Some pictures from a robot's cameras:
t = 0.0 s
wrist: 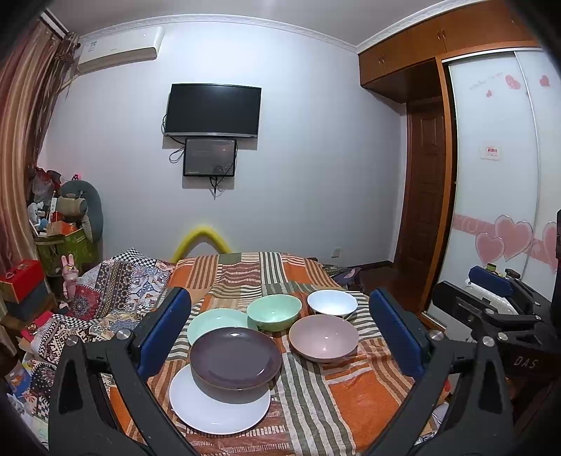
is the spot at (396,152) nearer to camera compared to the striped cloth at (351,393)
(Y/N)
N
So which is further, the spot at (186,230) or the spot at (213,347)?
spot at (186,230)
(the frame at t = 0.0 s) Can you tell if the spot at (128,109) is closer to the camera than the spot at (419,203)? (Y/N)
Y
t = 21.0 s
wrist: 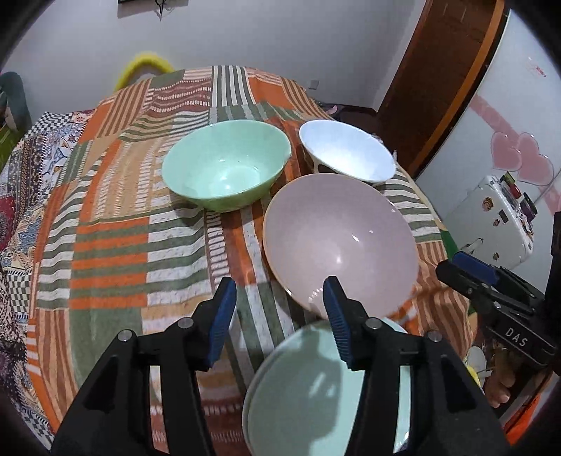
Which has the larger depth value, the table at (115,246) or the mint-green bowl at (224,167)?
mint-green bowl
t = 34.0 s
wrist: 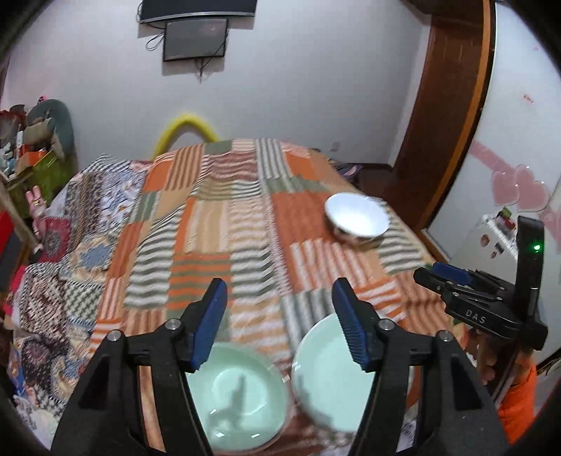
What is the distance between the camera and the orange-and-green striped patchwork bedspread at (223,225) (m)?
0.45
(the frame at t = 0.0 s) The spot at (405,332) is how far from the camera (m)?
0.07
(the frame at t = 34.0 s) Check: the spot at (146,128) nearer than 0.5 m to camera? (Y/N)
N
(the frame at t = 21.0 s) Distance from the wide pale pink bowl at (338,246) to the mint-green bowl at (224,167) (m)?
0.18
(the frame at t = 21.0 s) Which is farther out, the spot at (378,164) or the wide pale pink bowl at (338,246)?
spot at (378,164)
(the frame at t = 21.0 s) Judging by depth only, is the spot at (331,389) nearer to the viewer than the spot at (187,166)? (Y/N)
Y
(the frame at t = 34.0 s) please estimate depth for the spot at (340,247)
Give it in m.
0.43
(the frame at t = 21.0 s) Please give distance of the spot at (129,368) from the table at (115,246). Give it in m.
0.21
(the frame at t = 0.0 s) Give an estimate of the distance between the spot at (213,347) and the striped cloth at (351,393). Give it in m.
0.31
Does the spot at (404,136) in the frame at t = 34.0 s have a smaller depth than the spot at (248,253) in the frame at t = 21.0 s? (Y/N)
N
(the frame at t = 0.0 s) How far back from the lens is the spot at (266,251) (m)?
1.90
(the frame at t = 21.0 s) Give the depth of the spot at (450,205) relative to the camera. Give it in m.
1.02
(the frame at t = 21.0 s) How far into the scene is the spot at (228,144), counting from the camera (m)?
0.27
